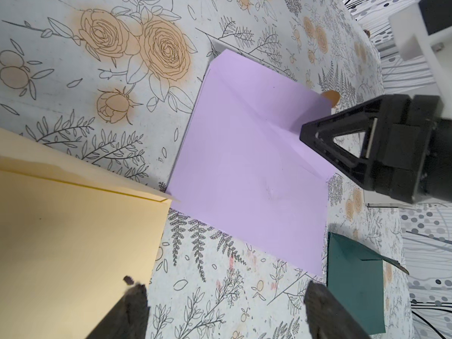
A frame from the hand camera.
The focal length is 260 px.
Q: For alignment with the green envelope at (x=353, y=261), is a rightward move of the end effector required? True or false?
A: True.
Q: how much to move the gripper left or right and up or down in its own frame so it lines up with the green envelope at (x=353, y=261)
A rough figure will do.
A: It's 19 cm right and 21 cm down.
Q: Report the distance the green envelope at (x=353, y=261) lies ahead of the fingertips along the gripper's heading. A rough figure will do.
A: 20 cm in the pointing direction.
